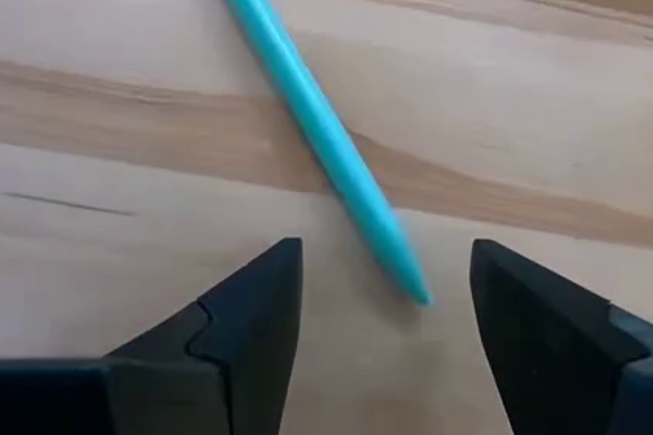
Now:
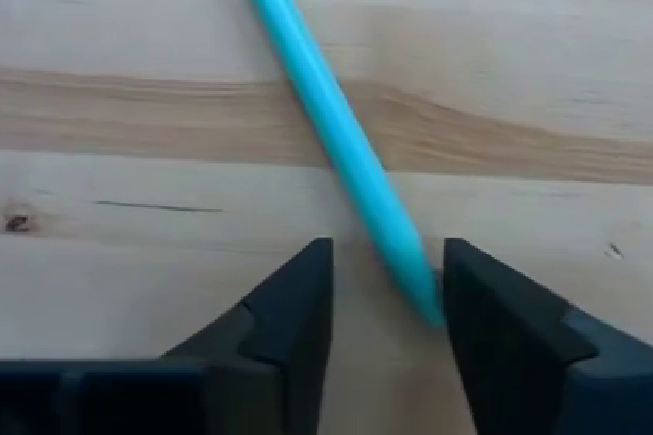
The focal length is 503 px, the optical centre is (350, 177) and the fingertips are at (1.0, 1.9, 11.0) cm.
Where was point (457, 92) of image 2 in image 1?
[384, 125]
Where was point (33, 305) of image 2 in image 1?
out of view
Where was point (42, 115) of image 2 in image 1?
out of view
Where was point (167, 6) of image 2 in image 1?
[120, 7]
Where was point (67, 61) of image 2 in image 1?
out of view
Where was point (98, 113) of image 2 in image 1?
[22, 103]
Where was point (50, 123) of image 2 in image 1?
out of view
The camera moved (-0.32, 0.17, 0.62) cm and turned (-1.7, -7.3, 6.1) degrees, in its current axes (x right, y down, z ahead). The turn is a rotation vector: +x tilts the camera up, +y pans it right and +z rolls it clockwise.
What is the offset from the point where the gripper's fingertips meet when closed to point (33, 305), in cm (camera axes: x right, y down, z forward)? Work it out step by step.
Match in image 1: out of view, so can't triangulate
Estimated depth: about 10.9 cm
Right of the camera = (x - centre x) * depth / focal length = (33 - 350) * 10.9 / 503 = -6.9 cm
Down from the camera = (y - centre y) * depth / focal length = (305 - 177) * 10.9 / 503 = 2.8 cm
Offset = (right, down, depth) - fingertips = (-6.9, 2.8, 10.9) - (1.0, 1.9, 11.0) = (-7.9, 0.9, -0.1) cm
If I closed now, would that point be between the fingertips? no
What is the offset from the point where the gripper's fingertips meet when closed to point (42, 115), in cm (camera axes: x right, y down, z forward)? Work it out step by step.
Match in image 1: out of view, so can't triangulate
Estimated depth: about 12.0 cm
Right of the camera = (x - centre x) * depth / focal length = (42 - 350) * 12.0 / 503 = -7.3 cm
Down from the camera = (y - centre y) * depth / focal length = (115 - 177) * 12.0 / 503 = -1.5 cm
Offset = (right, down, depth) - fingertips = (-7.3, -1.5, 12.0) - (1.0, 1.9, 11.0) = (-8.3, -3.4, 1.0) cm
If I closed now, would that point be between the fingertips? no
